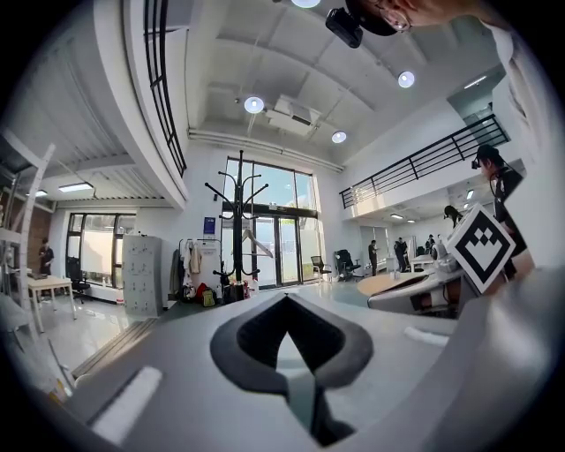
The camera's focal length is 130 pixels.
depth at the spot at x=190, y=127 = 292 cm
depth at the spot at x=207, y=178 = 337 cm
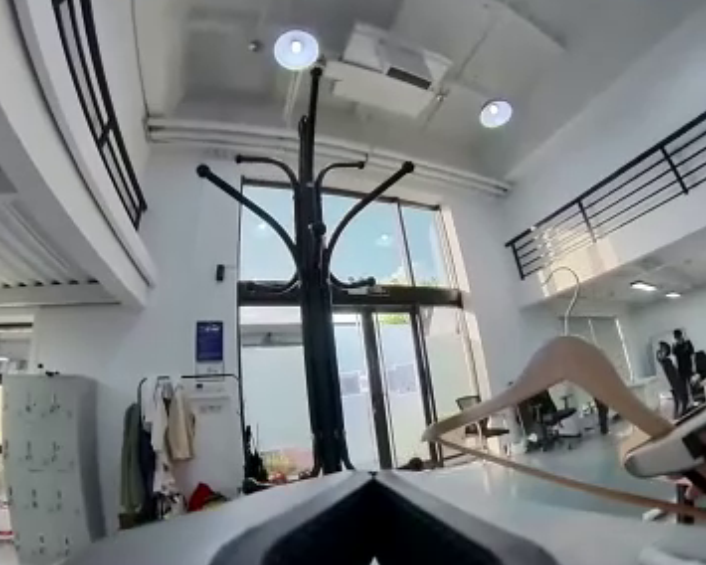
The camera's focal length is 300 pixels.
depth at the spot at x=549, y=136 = 416 cm
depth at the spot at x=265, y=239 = 396 cm
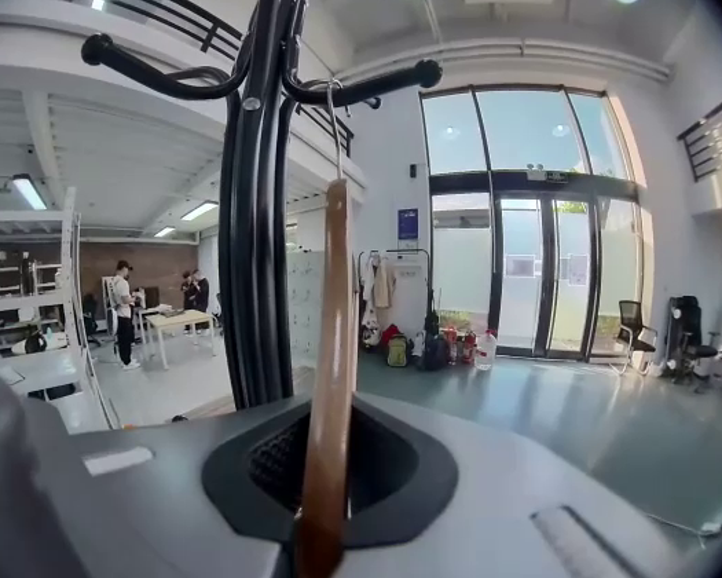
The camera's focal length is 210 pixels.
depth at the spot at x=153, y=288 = 324 cm
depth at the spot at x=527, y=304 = 256 cm
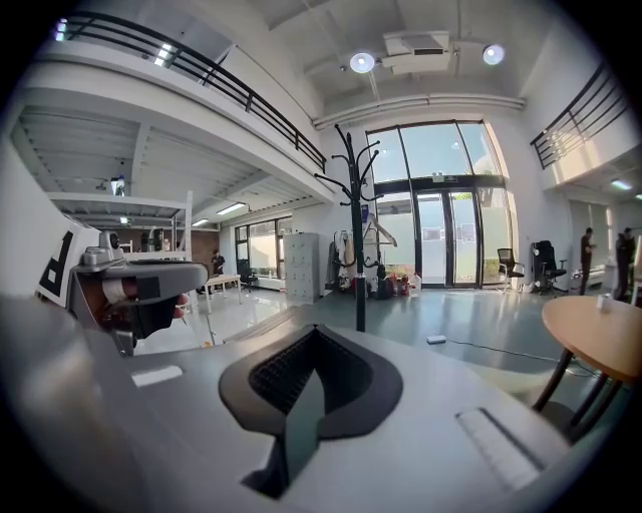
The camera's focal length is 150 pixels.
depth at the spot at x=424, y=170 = 294 cm
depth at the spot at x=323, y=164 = 377 cm
